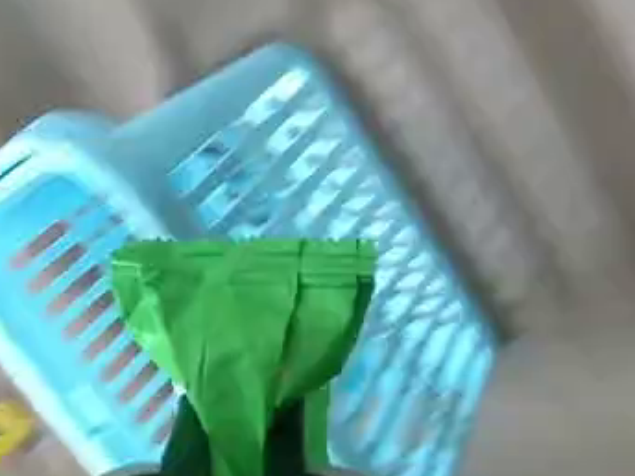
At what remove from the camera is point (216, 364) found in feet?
0.45

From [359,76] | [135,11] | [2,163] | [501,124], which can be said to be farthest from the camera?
[135,11]

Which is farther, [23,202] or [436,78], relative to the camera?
[23,202]

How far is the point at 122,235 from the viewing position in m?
0.47

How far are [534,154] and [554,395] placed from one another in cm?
18.6

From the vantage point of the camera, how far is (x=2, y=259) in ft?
1.36

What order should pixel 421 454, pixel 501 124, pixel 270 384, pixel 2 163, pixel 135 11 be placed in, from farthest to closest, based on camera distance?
pixel 135 11 > pixel 501 124 > pixel 421 454 > pixel 2 163 > pixel 270 384

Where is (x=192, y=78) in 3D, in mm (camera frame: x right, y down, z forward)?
(-85, -108, 474)

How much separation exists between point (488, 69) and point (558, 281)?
13.8 cm

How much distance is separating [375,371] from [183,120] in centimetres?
14.7

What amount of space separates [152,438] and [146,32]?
0.27 m

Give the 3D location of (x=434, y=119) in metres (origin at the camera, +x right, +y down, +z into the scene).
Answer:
(0.065, -0.067, 0.399)

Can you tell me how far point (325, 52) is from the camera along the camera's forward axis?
0.41 metres

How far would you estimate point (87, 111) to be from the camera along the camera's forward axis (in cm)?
55.3

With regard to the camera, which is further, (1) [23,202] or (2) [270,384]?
(1) [23,202]

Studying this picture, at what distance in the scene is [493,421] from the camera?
53.4 cm

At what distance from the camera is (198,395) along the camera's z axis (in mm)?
134

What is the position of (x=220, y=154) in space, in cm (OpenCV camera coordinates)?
(-4.1, -3.5, 29.6)

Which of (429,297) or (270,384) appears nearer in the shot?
(270,384)

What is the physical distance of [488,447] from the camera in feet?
1.82

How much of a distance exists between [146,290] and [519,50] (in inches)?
10.45

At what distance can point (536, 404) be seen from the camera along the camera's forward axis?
501 millimetres

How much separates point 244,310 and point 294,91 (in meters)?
0.25
